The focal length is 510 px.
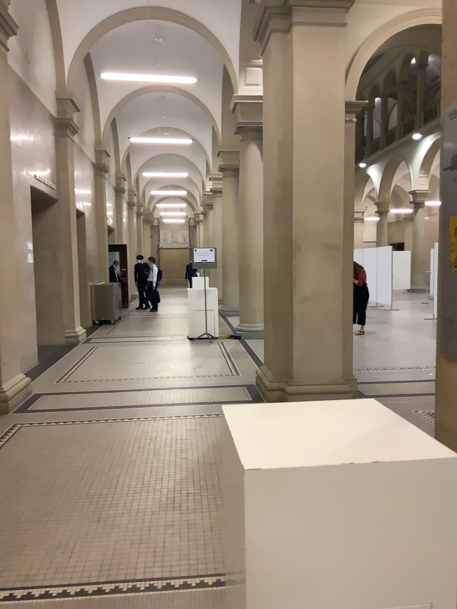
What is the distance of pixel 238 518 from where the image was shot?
5.24ft

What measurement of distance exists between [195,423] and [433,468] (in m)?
3.52

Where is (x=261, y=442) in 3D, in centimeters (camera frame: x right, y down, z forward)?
(10, 43, 149)

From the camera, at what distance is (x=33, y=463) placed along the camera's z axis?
381 cm

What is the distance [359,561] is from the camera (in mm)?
1368

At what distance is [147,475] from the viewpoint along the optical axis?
11.7 ft

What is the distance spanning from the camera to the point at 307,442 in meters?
1.49

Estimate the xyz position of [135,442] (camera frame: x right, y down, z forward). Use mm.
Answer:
(-766, 1208, 4215)

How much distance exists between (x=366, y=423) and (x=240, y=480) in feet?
1.50

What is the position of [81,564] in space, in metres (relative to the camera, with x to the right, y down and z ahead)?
(-0.74, 1.35, 2.56)

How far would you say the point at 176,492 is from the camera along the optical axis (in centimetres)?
332

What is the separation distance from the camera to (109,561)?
101 inches

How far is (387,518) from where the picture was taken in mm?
1368

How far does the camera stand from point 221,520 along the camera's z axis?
1.70 m
